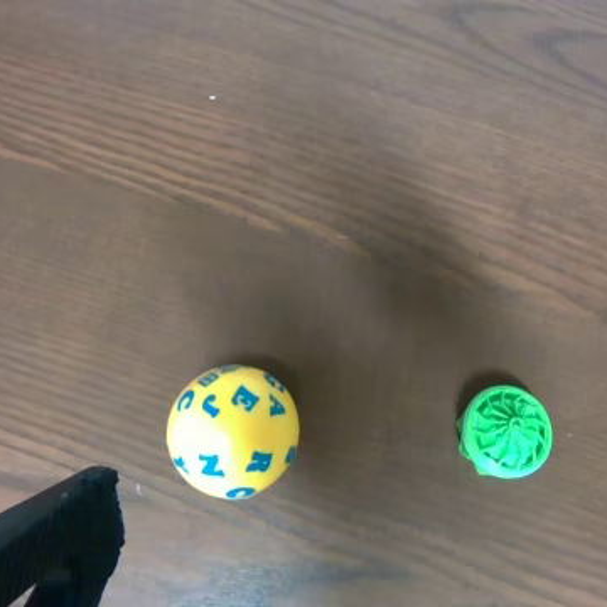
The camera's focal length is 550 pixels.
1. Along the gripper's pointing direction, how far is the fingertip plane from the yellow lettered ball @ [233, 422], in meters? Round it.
Something like 0.13 m.
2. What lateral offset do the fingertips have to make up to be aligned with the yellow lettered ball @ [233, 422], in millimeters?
About 65 mm to the left, I think.
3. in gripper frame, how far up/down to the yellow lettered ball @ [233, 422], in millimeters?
Go 89 mm down.
